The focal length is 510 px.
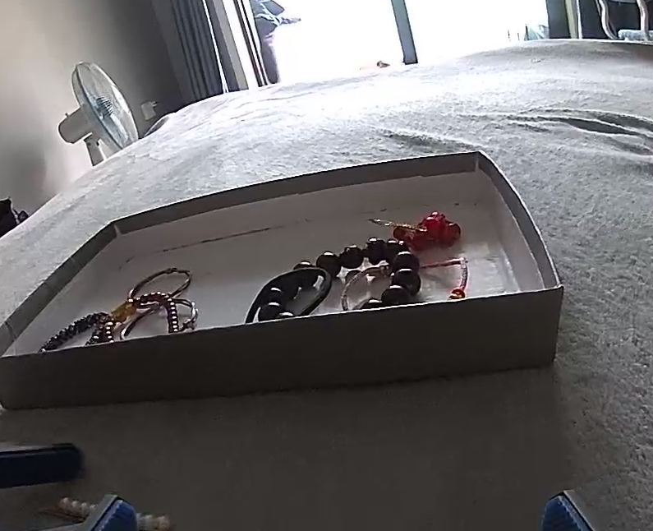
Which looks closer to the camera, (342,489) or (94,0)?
(342,489)

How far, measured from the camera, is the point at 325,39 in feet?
9.496

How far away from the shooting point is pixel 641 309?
0.674 feet

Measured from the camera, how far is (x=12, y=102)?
159.3 centimetres

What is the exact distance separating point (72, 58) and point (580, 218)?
2241 millimetres

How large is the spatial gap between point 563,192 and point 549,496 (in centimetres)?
25.3

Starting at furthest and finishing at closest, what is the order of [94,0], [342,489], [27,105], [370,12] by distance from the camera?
[370,12] → [94,0] → [27,105] → [342,489]

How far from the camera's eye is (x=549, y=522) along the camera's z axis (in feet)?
0.307

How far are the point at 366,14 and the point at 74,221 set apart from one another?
2612 millimetres

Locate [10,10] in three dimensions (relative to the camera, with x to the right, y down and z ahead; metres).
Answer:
(-1.228, -1.086, 1.538)

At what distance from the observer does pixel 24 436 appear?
217mm

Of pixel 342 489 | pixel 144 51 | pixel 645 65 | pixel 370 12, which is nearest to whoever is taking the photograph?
pixel 342 489

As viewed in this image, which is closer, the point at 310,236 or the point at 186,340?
the point at 186,340

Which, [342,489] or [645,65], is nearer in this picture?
[342,489]

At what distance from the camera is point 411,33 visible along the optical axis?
8.234ft

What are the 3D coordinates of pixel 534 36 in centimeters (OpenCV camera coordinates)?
(105.0, -124.0, 229.6)

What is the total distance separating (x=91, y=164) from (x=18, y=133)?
0.415 meters

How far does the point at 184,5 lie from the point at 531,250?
2.630 meters

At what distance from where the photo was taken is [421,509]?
0.144 meters

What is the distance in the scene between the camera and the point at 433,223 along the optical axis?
291 millimetres

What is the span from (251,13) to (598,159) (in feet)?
9.222

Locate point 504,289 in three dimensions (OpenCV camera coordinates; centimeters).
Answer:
(8.9, 1.0, 24.1)

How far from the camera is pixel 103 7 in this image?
2.071 meters
